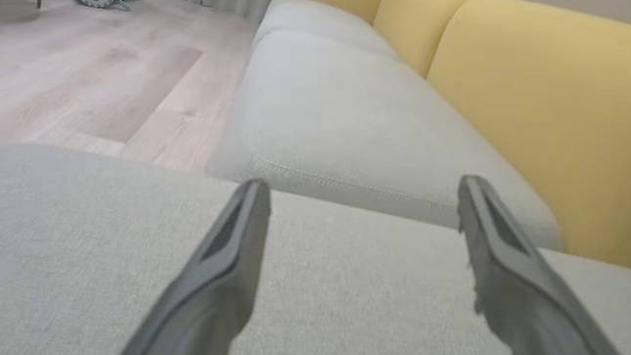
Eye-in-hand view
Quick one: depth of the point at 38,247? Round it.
35 centimeters.

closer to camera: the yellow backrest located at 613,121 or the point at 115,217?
The point at 115,217.

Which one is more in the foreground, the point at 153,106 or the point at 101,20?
The point at 153,106.

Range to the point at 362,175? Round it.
69 centimeters.

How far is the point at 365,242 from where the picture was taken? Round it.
46 centimeters.

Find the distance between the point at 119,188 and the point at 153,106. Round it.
121 centimeters.

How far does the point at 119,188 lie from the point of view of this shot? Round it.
44 centimeters.

